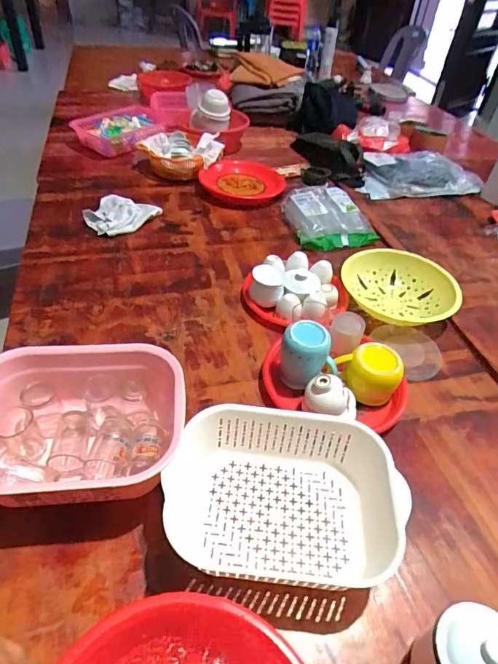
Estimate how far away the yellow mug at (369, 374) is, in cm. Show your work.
Endpoints: (359, 345), (389, 400)
Physical size: about 11.1 cm
Size in pixels = sqrt((389 - 359)^2 + (400 - 345)^2) = 63 px
Focal length: about 430 px
Distance = focal length * physical size / size in pixels = 430 * 11.1 / 63 = 75.8 cm
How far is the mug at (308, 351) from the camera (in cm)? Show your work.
Endpoints: (302, 320), (302, 390)
Physical size: about 12.5 cm
Size in pixels = 390 - 320 = 70 px
Distance = focal length * physical size / size in pixels = 430 * 12.5 / 70 = 76.8 cm
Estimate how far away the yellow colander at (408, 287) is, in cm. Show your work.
Endpoints: (340, 276), (462, 296)
Physical size: about 28.2 cm
Size in pixels = sqrt((462 - 340)^2 + (296 - 276)^2) = 124 px
Distance = focal length * physical size / size in pixels = 430 * 28.2 / 124 = 97.8 cm
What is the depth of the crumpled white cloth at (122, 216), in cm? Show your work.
Endpoints: (85, 224), (162, 209)
Physical size: about 20.8 cm
Size in pixels = sqrt((162 - 85)^2 + (224 - 209)^2) = 78 px
Distance = focal length * physical size / size in pixels = 430 * 20.8 / 78 = 114.7 cm
